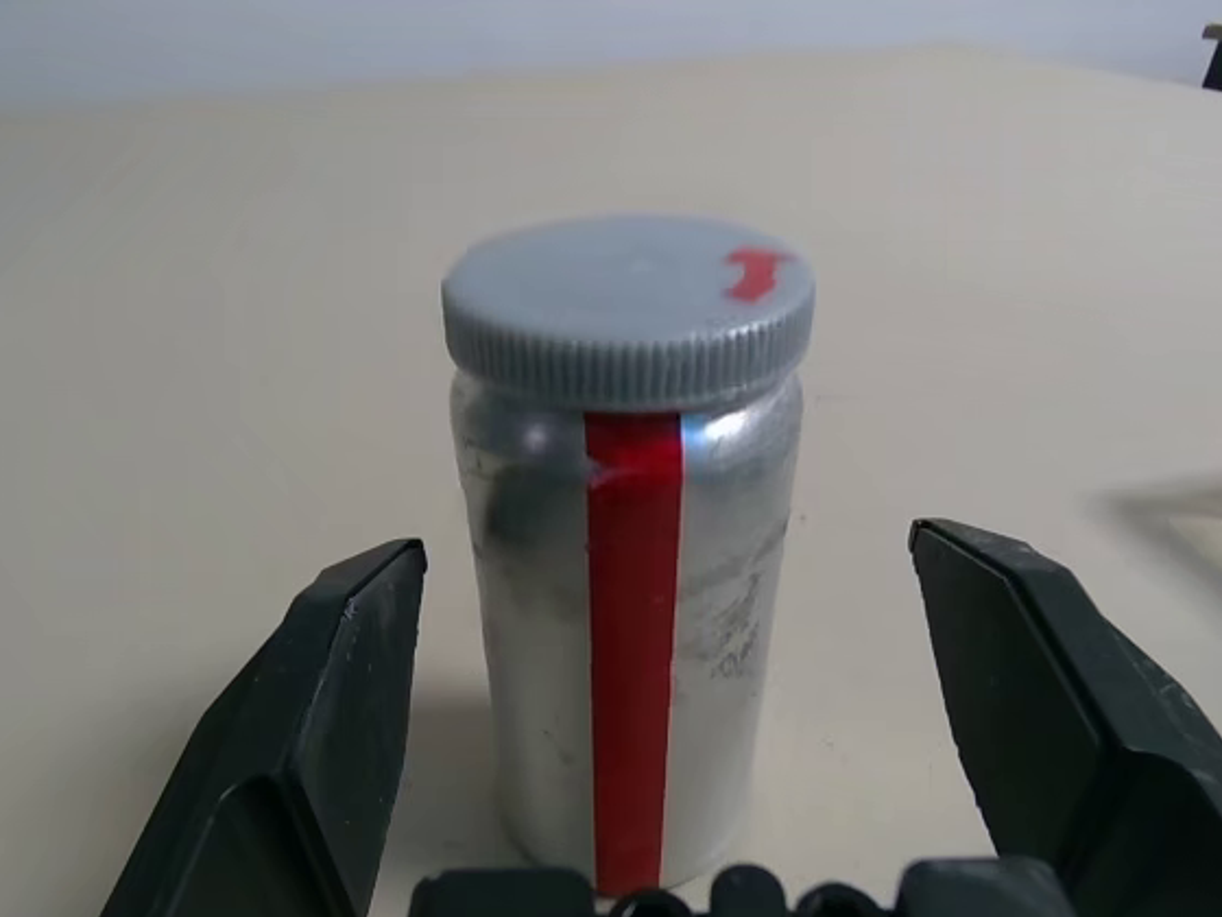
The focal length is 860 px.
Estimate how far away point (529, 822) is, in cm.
15.4
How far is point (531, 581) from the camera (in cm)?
11.5
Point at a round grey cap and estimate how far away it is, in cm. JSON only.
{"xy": [614, 295], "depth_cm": 10.4}
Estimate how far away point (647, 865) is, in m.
0.149
